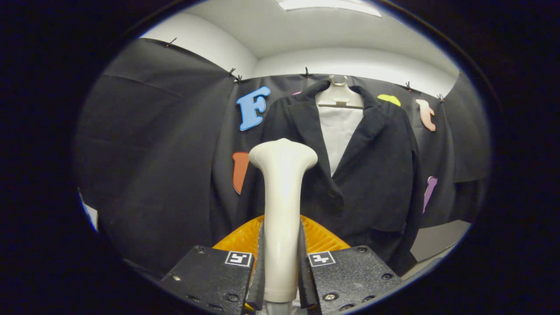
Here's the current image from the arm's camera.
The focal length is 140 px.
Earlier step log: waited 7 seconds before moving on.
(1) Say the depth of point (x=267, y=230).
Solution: Looking through the camera, point (x=267, y=230) is about 10.1 centimeters away.
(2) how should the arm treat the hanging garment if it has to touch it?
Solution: Touch it lightly and avoid tugging, so it doesn't slip off or swing.
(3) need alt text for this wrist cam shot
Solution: Fisheye view of a gripper holding a pale tool up to a hanging dark blazer.
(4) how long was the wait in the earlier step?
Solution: 7 seconds
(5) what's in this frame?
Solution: A gripper holds a smooth off-white tool in front of a dark jacket on a hanger, with colourful letter shapes on a black curtain behind it.
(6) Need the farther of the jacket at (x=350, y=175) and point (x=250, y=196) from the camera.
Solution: Between the jacket at (x=350, y=175) and point (x=250, y=196), the object deeper in the scene is point (x=250, y=196).
